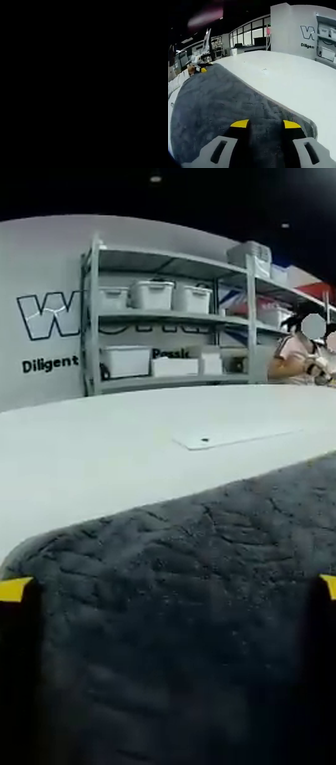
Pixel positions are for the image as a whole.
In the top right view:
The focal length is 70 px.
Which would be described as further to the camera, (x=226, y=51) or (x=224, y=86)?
(x=226, y=51)

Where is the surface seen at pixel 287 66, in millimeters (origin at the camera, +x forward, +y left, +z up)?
(350, -182, 94)

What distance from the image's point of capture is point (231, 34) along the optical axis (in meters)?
5.63

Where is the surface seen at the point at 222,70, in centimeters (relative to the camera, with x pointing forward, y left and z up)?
(37.5, 16.2, 7.1)

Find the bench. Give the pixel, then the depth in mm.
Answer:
(315, 90), 162 mm

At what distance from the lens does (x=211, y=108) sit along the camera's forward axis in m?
0.15

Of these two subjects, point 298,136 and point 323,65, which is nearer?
point 298,136

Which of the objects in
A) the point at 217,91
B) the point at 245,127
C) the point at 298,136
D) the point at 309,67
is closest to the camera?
the point at 298,136

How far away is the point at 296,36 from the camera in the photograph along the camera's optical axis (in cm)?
172.3

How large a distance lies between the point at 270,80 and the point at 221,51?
217.32 inches

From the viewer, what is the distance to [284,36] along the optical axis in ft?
6.65

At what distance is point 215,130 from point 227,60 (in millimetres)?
660

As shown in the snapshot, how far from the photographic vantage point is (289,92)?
0.17m

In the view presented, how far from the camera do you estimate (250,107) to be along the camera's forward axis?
0.14 metres

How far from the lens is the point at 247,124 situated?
0.311 feet

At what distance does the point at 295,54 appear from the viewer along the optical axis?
2.02 m

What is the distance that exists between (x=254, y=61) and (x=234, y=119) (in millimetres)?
431

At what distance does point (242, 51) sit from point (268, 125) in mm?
2389
